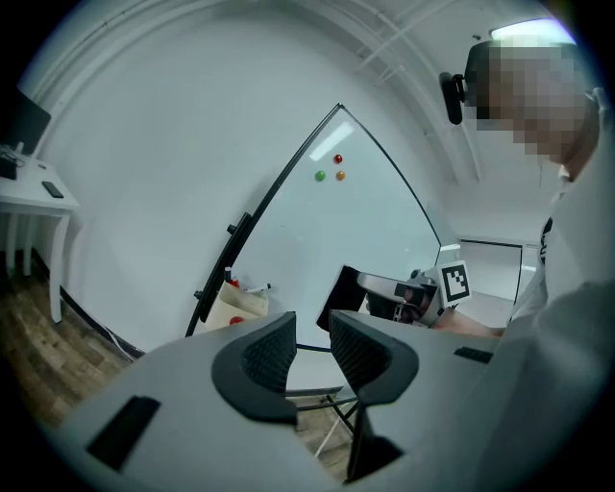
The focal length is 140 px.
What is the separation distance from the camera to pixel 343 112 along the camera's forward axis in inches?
17.62

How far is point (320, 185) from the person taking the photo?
437 mm

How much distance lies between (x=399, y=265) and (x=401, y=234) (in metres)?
0.154

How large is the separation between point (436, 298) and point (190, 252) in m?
0.580

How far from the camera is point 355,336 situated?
79 millimetres

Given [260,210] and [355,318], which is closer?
[355,318]

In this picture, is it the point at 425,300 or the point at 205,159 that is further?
the point at 205,159

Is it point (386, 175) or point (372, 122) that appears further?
point (372, 122)

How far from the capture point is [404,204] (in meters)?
0.628

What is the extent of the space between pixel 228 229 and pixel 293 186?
0.215 metres

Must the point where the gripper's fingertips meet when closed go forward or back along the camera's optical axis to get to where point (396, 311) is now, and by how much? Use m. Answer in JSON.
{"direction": "forward", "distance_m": 0.093}

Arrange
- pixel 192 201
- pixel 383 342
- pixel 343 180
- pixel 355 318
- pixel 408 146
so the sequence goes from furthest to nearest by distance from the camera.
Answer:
pixel 408 146, pixel 343 180, pixel 192 201, pixel 355 318, pixel 383 342

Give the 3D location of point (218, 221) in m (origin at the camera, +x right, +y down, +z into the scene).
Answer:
(-0.242, -0.062, 0.352)

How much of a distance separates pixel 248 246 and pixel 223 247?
0.076 metres

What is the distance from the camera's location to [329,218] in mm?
461

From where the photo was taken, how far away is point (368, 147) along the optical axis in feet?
1.667

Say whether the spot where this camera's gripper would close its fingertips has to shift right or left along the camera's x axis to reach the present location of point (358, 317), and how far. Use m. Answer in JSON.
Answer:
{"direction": "right", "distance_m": 0.027}

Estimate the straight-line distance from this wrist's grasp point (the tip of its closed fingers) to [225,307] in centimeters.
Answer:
25.0

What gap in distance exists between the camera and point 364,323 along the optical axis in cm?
8.2

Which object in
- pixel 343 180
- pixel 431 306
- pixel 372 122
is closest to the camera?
pixel 431 306

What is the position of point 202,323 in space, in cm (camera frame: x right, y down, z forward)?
(-32.7, 24.3, 35.5)

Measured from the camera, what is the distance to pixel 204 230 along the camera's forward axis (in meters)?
0.358

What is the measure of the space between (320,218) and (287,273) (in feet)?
0.643

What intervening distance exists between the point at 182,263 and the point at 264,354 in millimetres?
480

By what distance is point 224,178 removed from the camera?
340mm

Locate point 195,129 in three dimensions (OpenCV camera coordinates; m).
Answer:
(-0.520, -0.531, 0.459)

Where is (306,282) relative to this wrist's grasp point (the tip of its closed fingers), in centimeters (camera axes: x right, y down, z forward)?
(-1.6, 6.6, 34.1)
